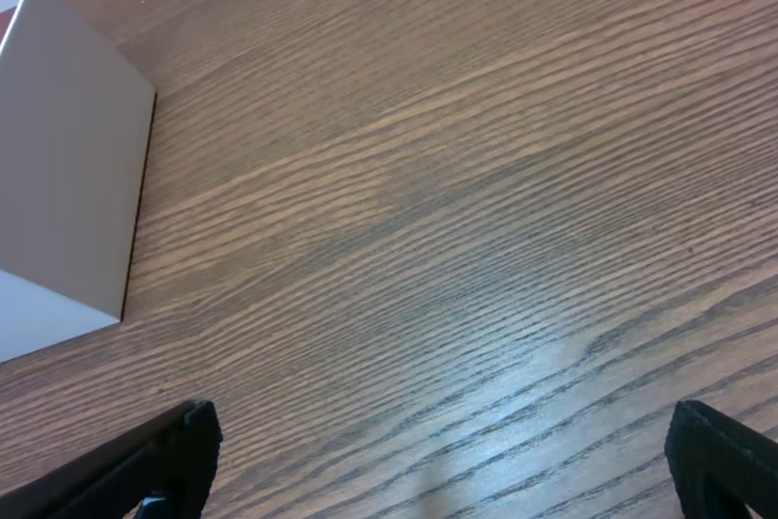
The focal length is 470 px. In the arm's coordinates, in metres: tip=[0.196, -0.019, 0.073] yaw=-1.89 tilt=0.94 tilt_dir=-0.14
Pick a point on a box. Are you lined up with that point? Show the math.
Box: pixel (66, 98)
Going straight down, the gripper lands at: (492, 463)
Offset right in the image ≈ -0.215 m
Offset up in the image ≈ 0.180 m
Image right, in the arm's axes = (cos(yaw), sin(yaw)) = (cos(-1.89), sin(-1.89)) = (-0.314, -0.949)
Image up, in the arm's axes = (-sin(yaw), cos(yaw)) = (0.949, -0.314)
Move = offset right × image right + offset up × image up = -0.215 × (-0.314, -0.949) + 0.180 × (0.949, -0.314) = (0.238, 0.148) m
Target = tip + move = (0.196, -0.019) + (0.238, 0.148) = (0.434, 0.129) m
Distance to move = √(0.238² + 0.148²) = 0.280 m
Lined up (within 0.02 m)? 0.280 ≥ 0.02, so no
